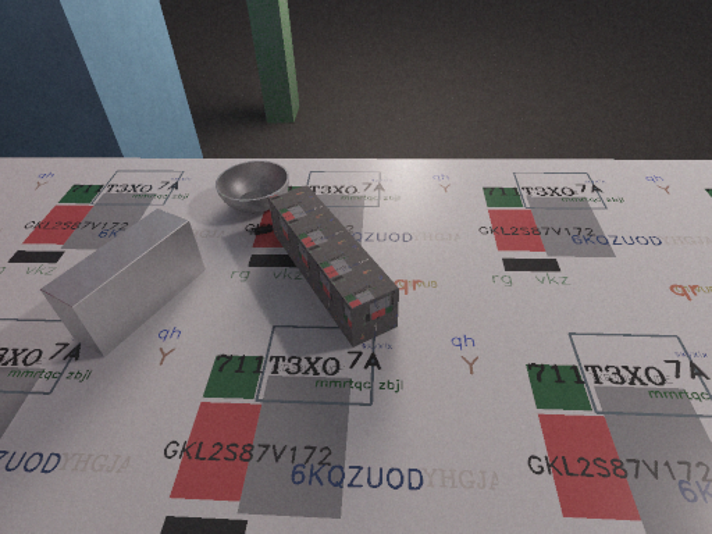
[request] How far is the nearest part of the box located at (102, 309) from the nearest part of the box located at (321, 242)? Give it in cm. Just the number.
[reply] 11
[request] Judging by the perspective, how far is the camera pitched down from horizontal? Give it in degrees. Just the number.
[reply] 43
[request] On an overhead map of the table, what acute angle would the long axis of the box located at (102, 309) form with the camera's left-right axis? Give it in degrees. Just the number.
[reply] 60
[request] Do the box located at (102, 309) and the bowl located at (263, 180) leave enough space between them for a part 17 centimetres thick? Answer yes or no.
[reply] no
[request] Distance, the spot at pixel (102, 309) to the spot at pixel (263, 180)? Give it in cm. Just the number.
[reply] 34
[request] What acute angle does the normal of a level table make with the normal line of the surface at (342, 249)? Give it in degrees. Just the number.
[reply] 0
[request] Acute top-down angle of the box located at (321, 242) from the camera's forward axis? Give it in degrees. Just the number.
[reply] 28
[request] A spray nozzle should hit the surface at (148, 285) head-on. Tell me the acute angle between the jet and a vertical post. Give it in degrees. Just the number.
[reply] 90
